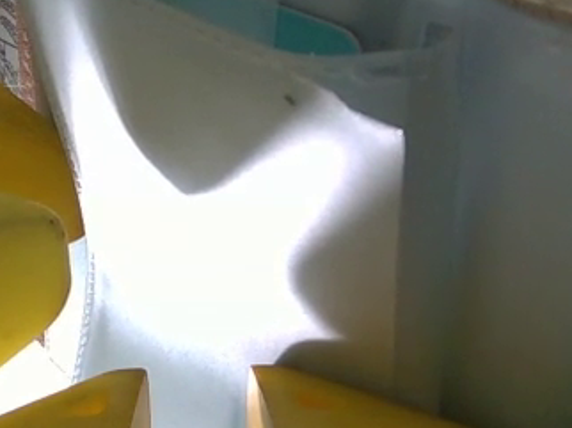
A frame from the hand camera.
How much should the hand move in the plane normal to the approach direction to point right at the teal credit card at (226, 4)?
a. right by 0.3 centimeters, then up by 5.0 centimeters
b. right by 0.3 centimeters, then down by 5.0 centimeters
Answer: a.
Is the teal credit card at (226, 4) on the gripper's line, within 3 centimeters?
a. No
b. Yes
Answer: a.
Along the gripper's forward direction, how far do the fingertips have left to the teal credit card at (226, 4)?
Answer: 1.8 centimeters
